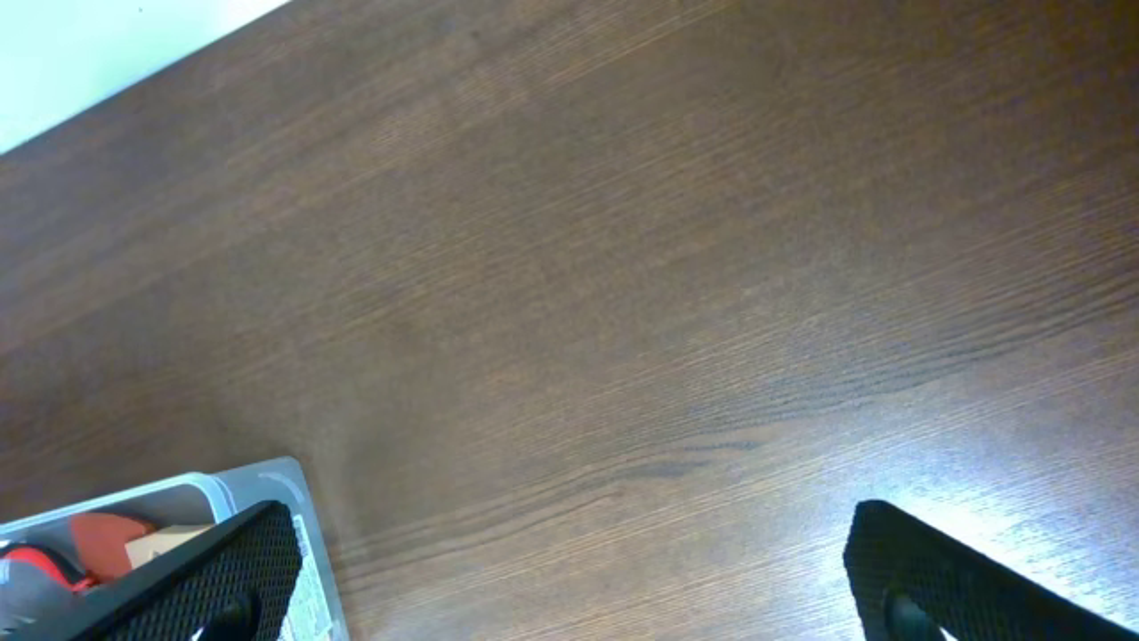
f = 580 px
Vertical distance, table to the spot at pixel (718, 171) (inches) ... 0
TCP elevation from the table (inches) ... 12
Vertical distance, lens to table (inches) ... 16
